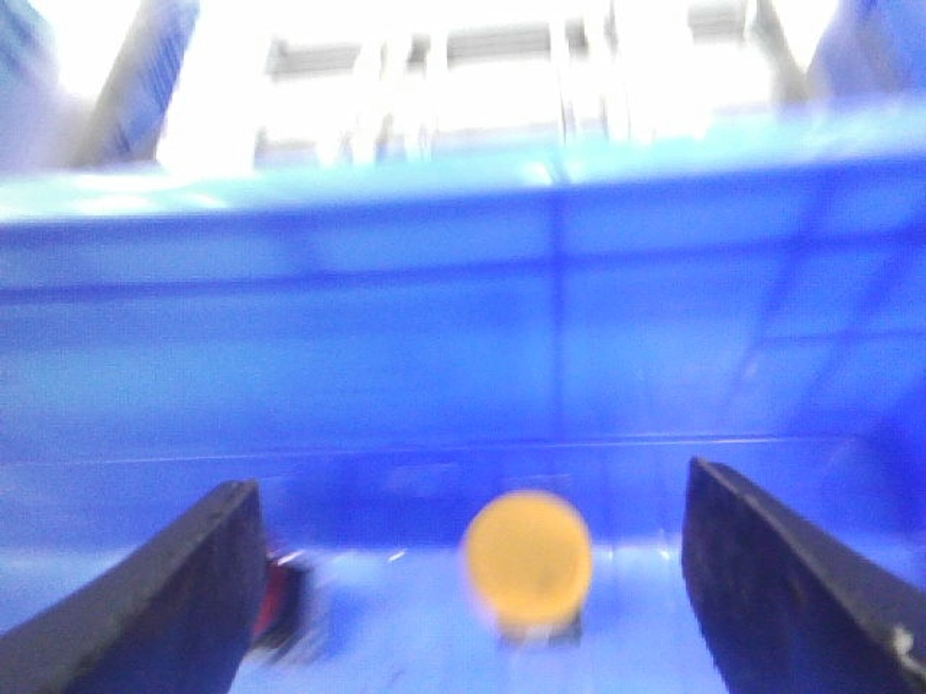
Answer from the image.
- the yellow button @ x=525, y=545_width (centimetres): 3.7
- 3D distance between the blue crate @ x=397, y=343 and the yellow button @ x=525, y=545 (centimetres): 7.8
- estimated depth of the yellow button @ x=525, y=545 (centimetres): 21.4
